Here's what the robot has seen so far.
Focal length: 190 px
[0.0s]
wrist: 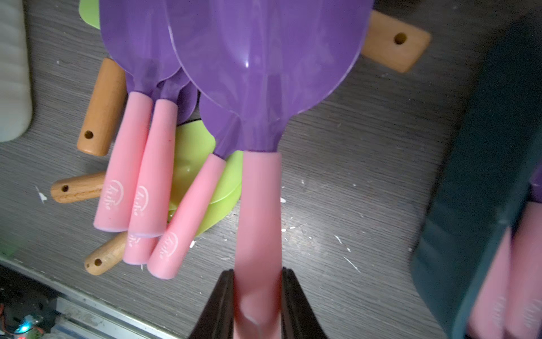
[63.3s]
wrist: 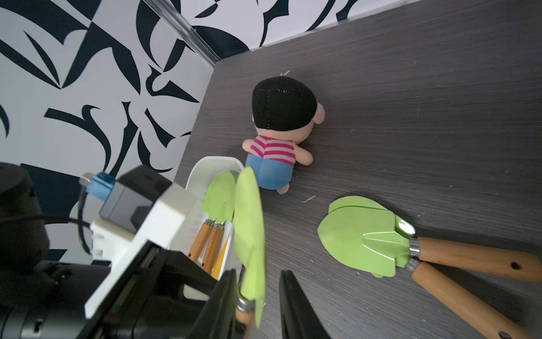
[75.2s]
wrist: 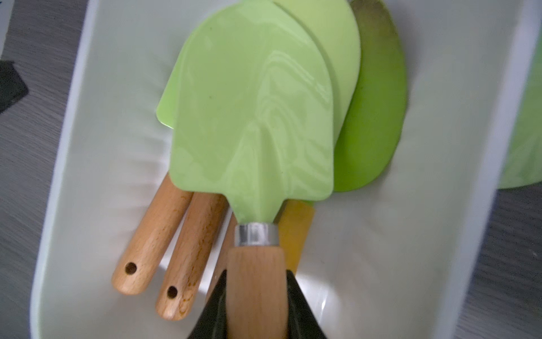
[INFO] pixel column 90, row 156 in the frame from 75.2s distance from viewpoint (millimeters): 96
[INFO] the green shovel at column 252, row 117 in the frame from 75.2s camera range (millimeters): 84
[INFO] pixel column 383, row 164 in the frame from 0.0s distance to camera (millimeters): 160
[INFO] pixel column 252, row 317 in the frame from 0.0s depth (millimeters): 78
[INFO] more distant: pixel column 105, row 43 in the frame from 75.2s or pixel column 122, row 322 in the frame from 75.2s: pixel column 122, row 322 in the frame from 75.2s
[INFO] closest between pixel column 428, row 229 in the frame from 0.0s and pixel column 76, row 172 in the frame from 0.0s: pixel column 428, row 229 in the frame from 0.0s
